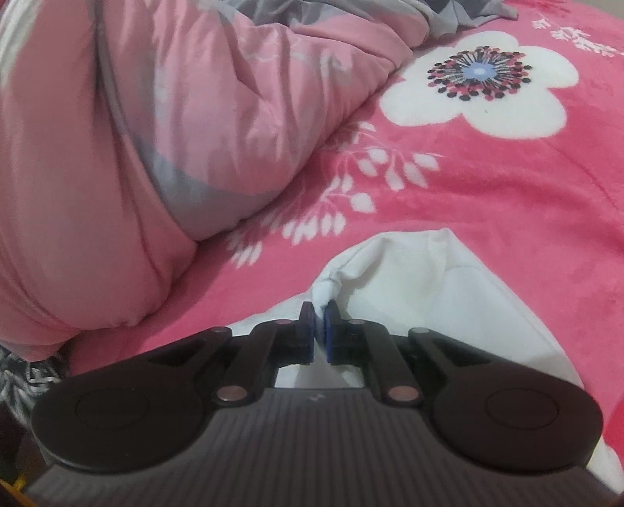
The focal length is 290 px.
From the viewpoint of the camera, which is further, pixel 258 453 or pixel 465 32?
pixel 465 32

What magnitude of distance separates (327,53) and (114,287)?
301mm

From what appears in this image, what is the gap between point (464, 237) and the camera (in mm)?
174

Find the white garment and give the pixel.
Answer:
(449, 304)

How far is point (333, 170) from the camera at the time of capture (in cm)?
26.1

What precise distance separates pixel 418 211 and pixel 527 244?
84 millimetres

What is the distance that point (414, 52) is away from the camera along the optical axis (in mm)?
356

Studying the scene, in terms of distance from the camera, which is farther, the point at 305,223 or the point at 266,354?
the point at 305,223

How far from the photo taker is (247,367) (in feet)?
0.23

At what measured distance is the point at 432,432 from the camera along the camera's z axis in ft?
0.15

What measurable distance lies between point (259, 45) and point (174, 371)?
0.839 ft

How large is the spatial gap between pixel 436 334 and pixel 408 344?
1.0cm

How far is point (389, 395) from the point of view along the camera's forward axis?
57 mm

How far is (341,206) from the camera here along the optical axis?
24.1 centimetres

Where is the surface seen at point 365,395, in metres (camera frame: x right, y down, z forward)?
(0.011, 0.032, 0.059)

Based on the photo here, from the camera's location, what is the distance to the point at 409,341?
8.7 cm

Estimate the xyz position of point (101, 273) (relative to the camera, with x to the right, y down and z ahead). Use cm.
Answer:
(-20.2, 2.0, 21.5)

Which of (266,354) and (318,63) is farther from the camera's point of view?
(318,63)
